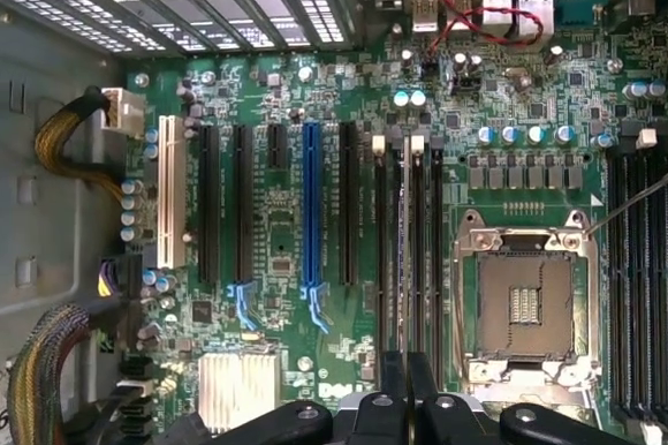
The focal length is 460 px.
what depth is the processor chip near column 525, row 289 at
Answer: approximately 24.6 centimeters
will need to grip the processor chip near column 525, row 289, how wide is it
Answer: approximately 4.9 centimeters
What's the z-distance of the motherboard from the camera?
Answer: approximately 25.9 centimeters
